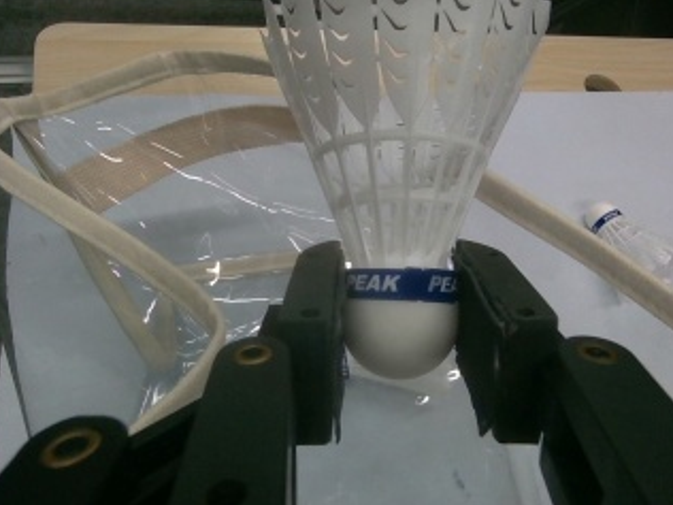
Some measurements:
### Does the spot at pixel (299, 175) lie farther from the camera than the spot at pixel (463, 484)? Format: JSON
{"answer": true}

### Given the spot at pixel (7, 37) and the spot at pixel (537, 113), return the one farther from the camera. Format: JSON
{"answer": "spot at pixel (7, 37)"}

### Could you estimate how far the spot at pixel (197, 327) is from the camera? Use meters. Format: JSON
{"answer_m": 0.282}

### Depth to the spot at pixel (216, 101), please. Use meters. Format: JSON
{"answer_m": 0.361}

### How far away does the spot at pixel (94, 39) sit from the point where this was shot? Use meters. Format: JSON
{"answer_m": 0.388}

